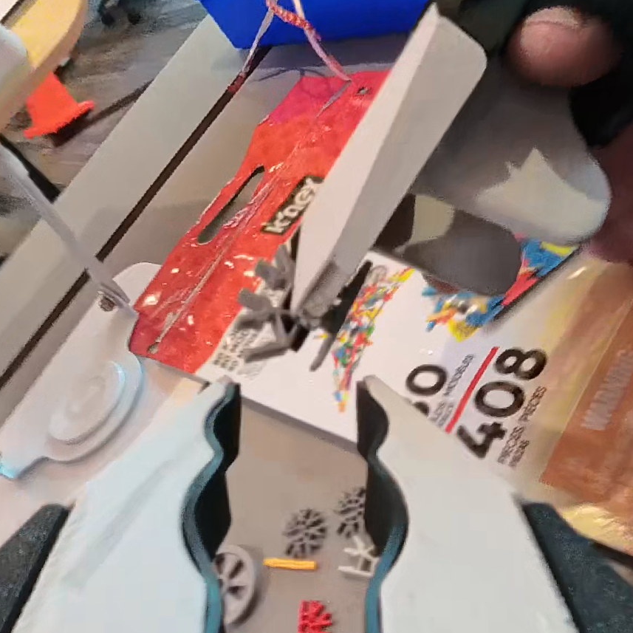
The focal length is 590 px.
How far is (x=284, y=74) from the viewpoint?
54.1 cm

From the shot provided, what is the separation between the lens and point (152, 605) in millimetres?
70

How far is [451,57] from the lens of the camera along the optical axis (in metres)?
0.131

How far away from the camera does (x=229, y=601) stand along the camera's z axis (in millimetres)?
234

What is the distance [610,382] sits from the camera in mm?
210

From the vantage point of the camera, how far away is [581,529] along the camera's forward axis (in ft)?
0.609

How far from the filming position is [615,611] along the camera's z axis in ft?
0.230

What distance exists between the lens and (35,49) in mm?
292
